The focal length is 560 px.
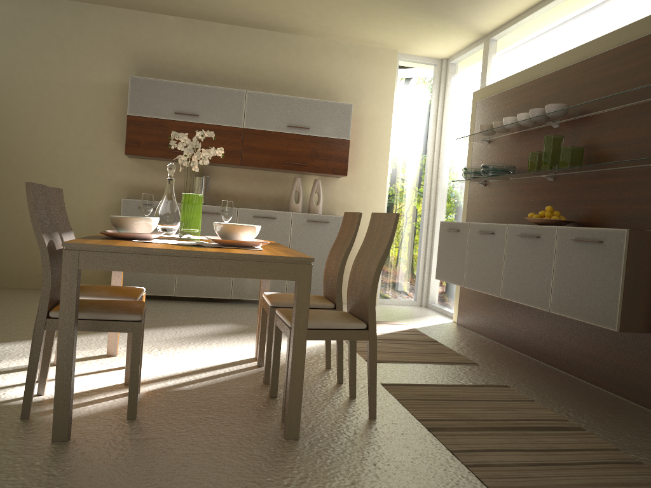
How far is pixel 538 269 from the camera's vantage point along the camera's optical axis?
152 inches

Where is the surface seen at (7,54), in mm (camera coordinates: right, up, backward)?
(-3197, 1911, -5676)

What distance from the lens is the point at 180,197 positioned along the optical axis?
20.1ft

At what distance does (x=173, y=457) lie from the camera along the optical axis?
2164 millimetres

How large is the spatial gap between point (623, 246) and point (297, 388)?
6.49ft

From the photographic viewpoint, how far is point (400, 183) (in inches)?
267

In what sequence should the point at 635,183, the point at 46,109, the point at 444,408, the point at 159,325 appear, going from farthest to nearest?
the point at 46,109
the point at 159,325
the point at 635,183
the point at 444,408

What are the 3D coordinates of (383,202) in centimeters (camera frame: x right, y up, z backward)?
(68, 49, -663)

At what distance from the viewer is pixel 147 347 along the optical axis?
382 centimetres

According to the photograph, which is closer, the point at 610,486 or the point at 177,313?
the point at 610,486

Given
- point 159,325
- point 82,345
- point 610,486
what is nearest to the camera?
point 610,486

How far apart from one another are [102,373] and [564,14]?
4.36 metres

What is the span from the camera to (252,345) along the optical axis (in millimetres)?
4134

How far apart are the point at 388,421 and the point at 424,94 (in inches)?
194

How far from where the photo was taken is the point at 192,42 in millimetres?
6055

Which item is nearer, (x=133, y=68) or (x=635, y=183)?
(x=635, y=183)

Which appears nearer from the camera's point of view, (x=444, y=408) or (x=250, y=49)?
(x=444, y=408)

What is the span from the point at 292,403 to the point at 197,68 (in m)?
4.65

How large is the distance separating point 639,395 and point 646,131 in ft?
5.23

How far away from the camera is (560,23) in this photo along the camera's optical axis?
15.2 ft

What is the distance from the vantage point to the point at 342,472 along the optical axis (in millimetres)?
2151

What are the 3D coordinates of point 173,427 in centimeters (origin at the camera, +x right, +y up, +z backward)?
(-67, -80, -246)

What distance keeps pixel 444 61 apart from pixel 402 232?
2.11 meters
